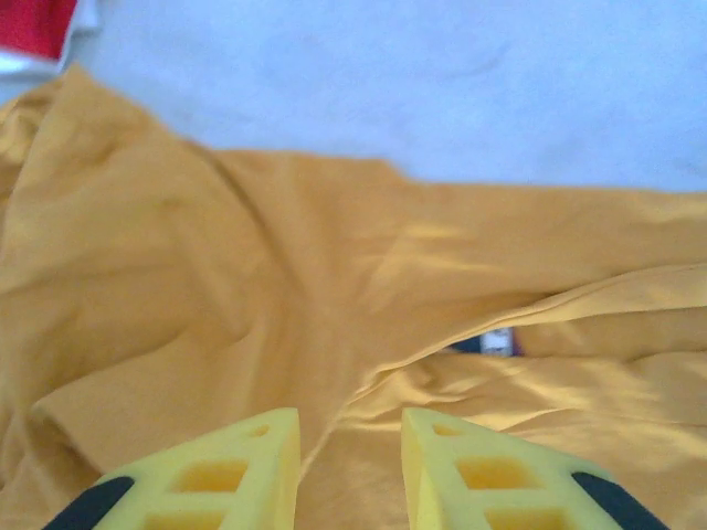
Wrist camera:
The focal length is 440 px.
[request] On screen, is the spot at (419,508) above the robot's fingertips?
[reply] no
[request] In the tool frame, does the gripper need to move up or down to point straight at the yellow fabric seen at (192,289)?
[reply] down
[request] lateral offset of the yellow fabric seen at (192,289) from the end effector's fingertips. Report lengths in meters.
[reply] 0.079 m to the left
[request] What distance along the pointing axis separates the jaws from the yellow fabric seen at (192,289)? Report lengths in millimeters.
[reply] 124 mm
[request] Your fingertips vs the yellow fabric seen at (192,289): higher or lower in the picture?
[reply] lower
